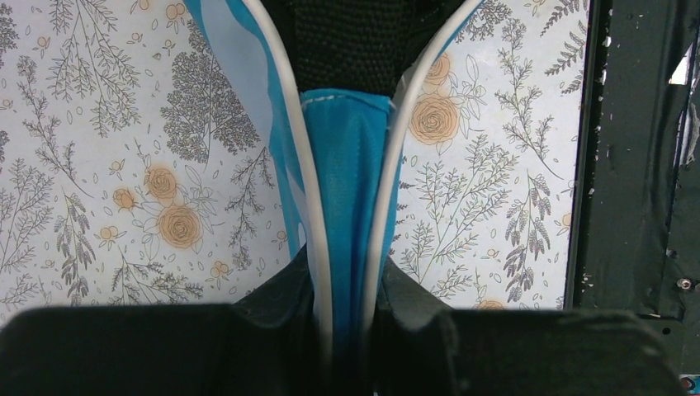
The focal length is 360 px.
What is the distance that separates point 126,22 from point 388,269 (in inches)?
12.50

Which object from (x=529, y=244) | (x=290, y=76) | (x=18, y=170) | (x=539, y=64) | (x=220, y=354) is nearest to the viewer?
(x=220, y=354)

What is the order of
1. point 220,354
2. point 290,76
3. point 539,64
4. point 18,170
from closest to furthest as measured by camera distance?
point 220,354
point 290,76
point 539,64
point 18,170

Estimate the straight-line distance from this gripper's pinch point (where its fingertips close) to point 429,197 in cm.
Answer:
16.0

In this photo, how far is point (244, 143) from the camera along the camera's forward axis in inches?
11.73

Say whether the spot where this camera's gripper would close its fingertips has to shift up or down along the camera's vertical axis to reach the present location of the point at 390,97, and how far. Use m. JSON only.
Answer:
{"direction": "up", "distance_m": 0.040}

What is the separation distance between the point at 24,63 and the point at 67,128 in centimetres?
6.2

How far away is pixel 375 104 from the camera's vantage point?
2.81 inches

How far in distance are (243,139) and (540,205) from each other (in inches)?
9.87

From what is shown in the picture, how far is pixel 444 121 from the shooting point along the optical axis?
0.928 ft

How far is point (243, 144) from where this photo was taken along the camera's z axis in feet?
0.979

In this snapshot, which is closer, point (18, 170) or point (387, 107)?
point (387, 107)

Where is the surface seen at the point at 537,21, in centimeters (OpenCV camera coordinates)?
(14.1, -13.7, 26.6)

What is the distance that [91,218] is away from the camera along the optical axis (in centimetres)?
32.0

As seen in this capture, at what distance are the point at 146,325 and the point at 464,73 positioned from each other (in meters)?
0.288

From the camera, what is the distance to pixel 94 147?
1.013 feet

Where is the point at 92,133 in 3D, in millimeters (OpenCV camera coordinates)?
(-226, -60, 307)

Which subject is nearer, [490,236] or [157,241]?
[490,236]

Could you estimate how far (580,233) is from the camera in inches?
11.34

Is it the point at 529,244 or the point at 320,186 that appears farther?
the point at 529,244

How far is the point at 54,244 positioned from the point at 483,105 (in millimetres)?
401

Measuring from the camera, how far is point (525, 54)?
0.270m

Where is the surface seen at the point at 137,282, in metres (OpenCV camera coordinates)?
(-0.199, 0.075, 0.327)

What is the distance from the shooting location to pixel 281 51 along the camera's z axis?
0.221 feet

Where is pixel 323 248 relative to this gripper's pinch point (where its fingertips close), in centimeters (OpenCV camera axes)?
(-0.4, -0.9, -7.6)

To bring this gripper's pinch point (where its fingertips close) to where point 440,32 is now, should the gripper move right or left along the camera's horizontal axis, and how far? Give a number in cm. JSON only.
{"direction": "right", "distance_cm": 2.1}

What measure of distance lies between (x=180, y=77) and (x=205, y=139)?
0.176 feet
